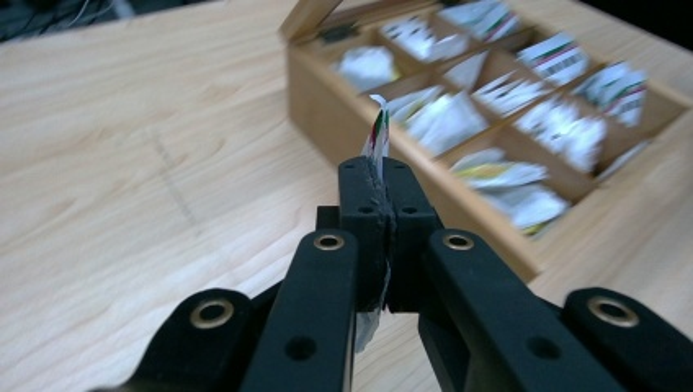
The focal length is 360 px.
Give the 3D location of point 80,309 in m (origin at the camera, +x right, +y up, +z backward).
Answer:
(-0.157, -0.067, -0.207)

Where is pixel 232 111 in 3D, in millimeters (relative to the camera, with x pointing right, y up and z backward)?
(-104, 78, -325)

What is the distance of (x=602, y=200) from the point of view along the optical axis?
19.8 centimetres

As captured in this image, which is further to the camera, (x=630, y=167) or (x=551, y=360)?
(x=630, y=167)

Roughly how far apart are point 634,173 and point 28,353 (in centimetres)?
36.2

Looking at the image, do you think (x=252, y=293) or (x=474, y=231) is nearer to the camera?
(x=474, y=231)

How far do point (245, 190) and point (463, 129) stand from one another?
16.3 centimetres

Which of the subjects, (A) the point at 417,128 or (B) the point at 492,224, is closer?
(B) the point at 492,224

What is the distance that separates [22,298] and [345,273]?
243mm

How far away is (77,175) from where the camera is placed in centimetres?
26.6

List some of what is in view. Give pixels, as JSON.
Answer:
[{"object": "tea bag", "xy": [376, 139]}]

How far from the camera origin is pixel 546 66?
0.288 meters

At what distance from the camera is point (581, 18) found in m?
0.520

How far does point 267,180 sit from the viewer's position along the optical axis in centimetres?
27.8

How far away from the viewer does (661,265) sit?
26.1 cm

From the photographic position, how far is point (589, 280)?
0.249 meters

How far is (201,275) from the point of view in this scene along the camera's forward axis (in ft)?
0.743

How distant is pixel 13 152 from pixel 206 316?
322 mm
